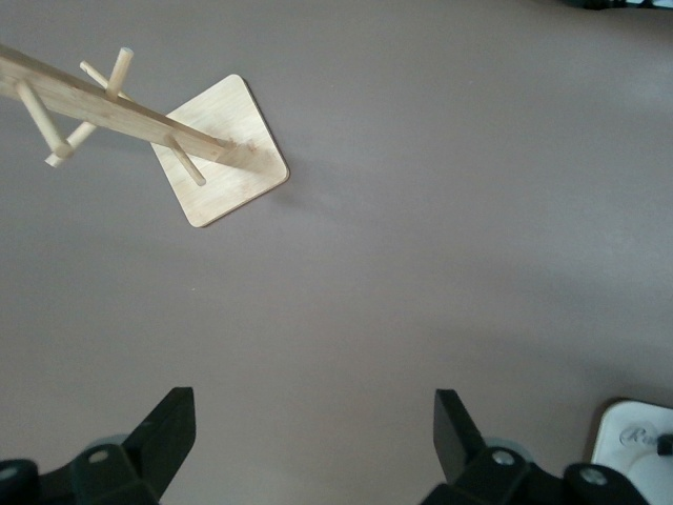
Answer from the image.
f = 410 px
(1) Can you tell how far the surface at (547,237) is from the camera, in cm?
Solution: ~51.0 cm
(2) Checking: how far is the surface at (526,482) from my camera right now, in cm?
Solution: ~9.8 cm
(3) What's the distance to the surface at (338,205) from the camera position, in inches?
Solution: ~21.7 in
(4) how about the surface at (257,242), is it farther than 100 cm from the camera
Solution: no
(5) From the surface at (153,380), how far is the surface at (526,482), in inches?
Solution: ~24.8 in
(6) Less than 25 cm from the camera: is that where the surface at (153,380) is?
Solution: no
